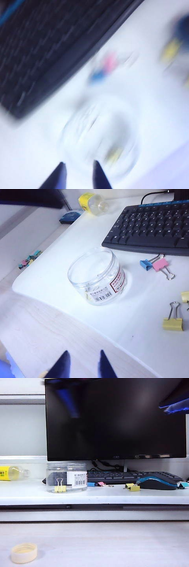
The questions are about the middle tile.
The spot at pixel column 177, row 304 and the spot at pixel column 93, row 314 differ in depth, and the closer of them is the spot at pixel column 177, row 304.
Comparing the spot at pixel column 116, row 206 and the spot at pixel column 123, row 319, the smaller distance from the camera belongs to the spot at pixel column 123, row 319.
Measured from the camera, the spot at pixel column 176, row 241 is 0.328m away.
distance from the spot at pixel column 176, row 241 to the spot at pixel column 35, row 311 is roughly 0.416m
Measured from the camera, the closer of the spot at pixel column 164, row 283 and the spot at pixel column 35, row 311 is the spot at pixel column 164, row 283.
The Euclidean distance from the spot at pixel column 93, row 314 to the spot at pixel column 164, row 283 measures 0.140m.
